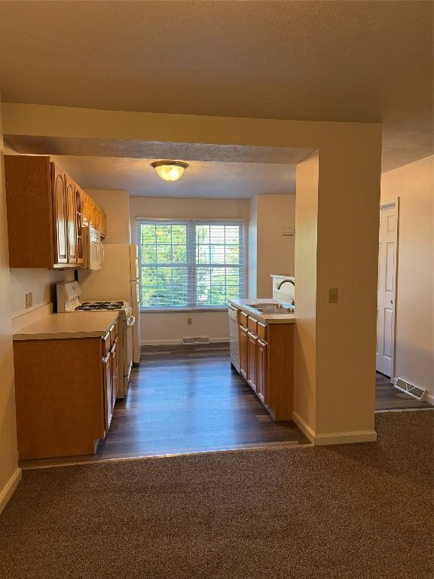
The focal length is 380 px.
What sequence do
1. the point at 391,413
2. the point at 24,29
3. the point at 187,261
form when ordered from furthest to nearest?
the point at 187,261 → the point at 391,413 → the point at 24,29

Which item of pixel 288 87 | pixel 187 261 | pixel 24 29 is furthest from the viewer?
pixel 187 261

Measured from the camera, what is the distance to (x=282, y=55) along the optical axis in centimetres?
187

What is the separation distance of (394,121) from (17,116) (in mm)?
2552

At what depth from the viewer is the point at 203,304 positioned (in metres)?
6.54

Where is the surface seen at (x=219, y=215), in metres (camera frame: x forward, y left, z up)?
(6.50, -0.04, 1.26)

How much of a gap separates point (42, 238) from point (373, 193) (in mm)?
2382

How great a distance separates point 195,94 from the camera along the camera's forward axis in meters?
2.29

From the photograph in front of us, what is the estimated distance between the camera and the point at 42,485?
94.1 inches

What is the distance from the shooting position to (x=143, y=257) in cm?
633

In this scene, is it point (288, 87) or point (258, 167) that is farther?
point (258, 167)

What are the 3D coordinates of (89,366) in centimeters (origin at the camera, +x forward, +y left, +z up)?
(272, 90, -54)

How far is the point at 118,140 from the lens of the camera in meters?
2.55

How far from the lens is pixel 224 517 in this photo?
209cm

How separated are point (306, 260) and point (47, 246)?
191 cm

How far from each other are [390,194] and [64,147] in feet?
11.5

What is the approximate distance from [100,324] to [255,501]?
5.50ft

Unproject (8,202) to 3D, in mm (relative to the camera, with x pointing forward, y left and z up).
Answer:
(2529, 1370, 572)

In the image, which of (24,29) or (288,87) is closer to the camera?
(24,29)

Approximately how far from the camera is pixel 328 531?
198cm

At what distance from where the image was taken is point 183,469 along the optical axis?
8.45 ft

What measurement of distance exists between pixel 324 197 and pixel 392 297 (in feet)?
7.01

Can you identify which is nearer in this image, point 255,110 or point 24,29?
point 24,29
